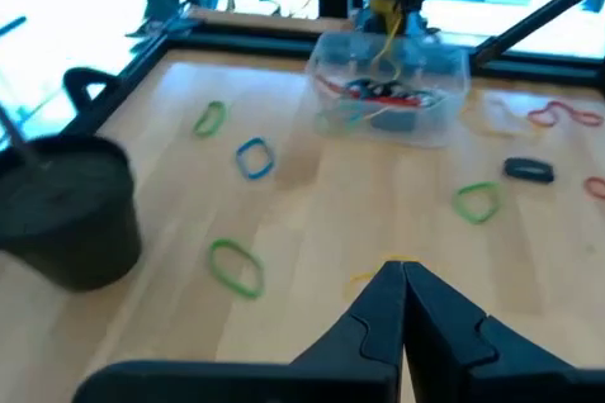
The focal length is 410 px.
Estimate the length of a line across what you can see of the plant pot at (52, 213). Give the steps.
Physical size ≈ 12.3 cm
Edges: (36, 139), (52, 280)
Size in pixels = sqrt((52 - 36)^2 + (280 - 139)^2) = 142 px
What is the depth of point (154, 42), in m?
0.658
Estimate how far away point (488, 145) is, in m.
0.542
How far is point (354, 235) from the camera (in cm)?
42.3
